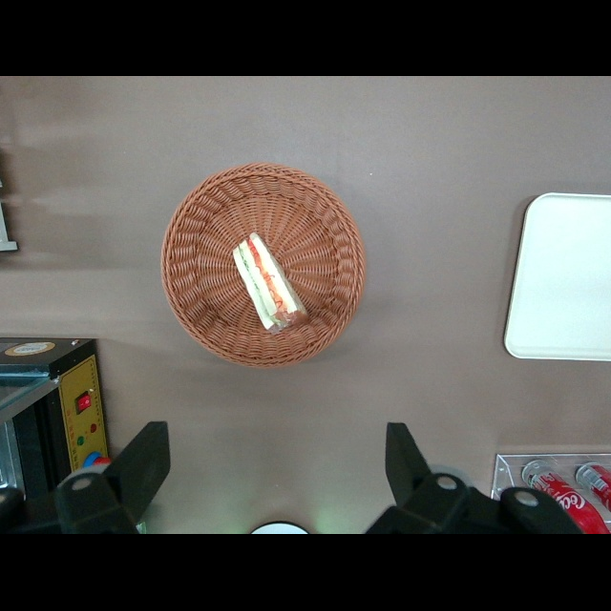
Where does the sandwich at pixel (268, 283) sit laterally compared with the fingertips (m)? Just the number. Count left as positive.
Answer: 0.038
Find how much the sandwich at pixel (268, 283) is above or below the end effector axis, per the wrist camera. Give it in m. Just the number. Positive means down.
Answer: -0.032
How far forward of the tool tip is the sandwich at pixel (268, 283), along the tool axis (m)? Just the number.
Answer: 0.341
